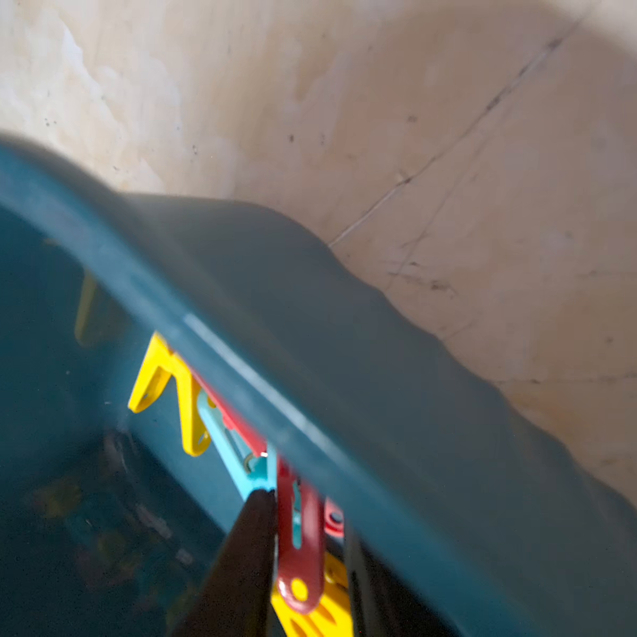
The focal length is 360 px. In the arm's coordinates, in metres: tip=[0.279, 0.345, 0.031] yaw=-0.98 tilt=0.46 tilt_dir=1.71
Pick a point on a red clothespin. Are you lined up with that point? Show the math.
Red clothespin: at (300, 574)
Going straight down, the gripper lands at: (305, 517)
Gap right in the image ≈ 0.004 m
Gap up in the image ≈ -0.005 m
Image right, in the arm's axes = (cos(yaw), sin(yaw)) = (cos(-0.98), sin(-0.98)) = (0.557, -0.830)
Image up, in the arm's axes = (-sin(yaw), cos(yaw)) = (0.830, 0.557)
Move = gap right × image right + gap up × image up = 0.004 × (0.557, -0.830) + (-0.005) × (0.830, 0.557) = (-0.002, -0.006) m
Target = tip + move = (0.279, 0.345) + (-0.002, -0.006) = (0.277, 0.339) m
Distance to move = √((-0.002)² + (-0.006)²) = 0.006 m
Lined up (within 0.02 m)? 0.006 < 0.02, so yes
